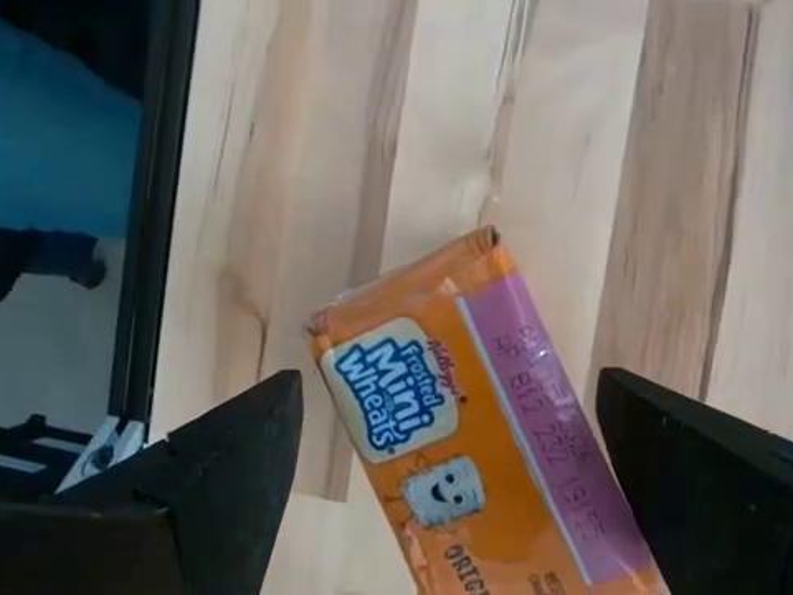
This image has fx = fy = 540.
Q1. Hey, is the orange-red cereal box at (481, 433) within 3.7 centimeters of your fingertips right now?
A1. yes

